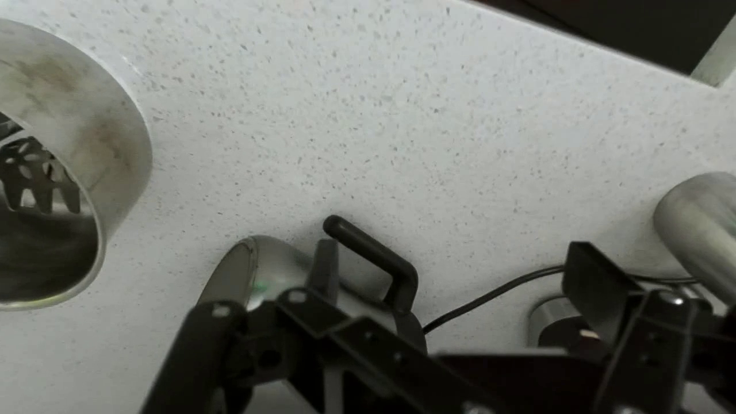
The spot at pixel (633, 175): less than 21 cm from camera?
no
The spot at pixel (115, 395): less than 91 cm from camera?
yes
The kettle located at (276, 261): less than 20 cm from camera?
no
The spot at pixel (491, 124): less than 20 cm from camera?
no
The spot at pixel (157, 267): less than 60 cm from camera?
yes
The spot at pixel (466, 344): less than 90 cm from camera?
yes
